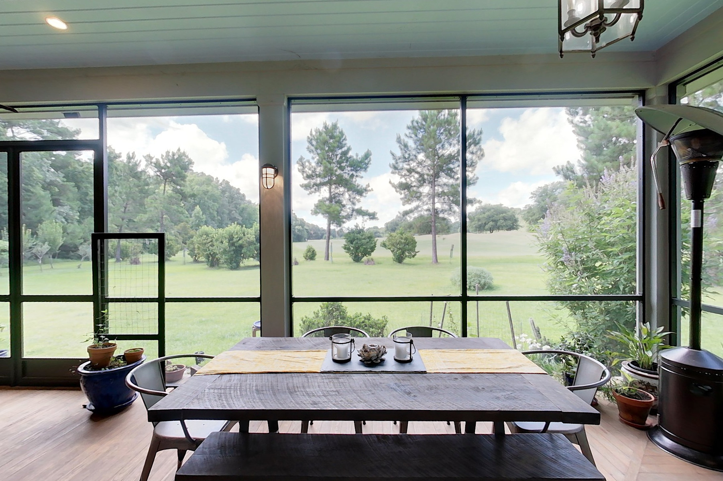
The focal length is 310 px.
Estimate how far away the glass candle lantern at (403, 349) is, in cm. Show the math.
Edges: (407, 332), (407, 362)
Actual span ≈ 18.1 cm
Apparent span = 362 - 332 = 30 px
Distance = focal length · actual span / apparent span = 310 · 18.1 / 30 = 187.0 cm
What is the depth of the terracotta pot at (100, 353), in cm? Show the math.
Edges: (86, 349), (116, 348)
Actual span ≈ 26.6 cm
Apparent span = √((116 - 86)² + (349 - 348)²) = 30 px
Distance = focal length · actual span / apparent span = 310 · 26.6 / 30 = 274.9 cm
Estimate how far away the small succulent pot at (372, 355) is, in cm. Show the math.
Edges: (357, 354), (386, 354)
Actual span ≈ 17.1 cm
Apparent span = 386 - 357 = 29 px
Distance = focal length · actual span / apparent span = 310 · 17.1 / 29 = 182.8 cm
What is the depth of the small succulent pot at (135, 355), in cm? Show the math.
Edges: (123, 352), (144, 352)
Actual span ≈ 18.8 cm
Apparent span = 144 - 123 = 21 px
Distance = focal length · actual span / apparent span = 310 · 18.8 / 21 = 277.5 cm
